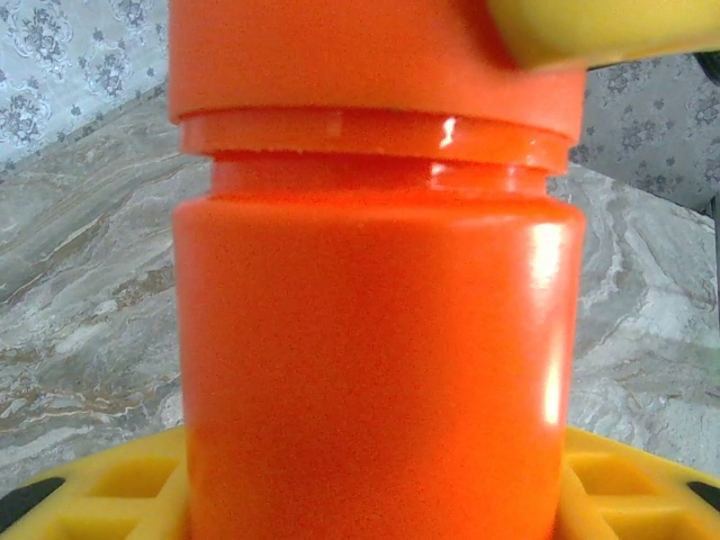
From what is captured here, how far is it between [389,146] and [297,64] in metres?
0.012

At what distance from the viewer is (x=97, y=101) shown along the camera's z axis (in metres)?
0.519

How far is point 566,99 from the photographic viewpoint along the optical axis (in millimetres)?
50

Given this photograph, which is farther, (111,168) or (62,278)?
(111,168)

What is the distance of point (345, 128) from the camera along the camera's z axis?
4.5 centimetres

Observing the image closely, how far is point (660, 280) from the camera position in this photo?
1.587 ft

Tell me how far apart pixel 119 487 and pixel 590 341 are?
1.420ft

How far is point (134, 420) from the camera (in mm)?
315

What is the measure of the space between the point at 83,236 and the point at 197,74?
0.435 m

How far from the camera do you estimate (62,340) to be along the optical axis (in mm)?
344

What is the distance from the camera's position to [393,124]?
0.148 feet

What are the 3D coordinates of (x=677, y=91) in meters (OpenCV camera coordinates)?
(0.401, -0.230, 0.561)

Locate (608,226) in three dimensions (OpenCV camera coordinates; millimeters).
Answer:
(293, -53, 529)

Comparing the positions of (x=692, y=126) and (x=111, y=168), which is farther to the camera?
(x=692, y=126)

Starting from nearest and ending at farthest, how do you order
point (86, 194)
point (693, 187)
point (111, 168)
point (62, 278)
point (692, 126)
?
point (62, 278) → point (86, 194) → point (111, 168) → point (692, 126) → point (693, 187)

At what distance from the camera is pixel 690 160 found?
606 mm

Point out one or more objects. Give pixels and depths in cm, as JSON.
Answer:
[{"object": "bottle", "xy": [371, 370], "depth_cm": 4.7}]

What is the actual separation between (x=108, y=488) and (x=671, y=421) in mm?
443
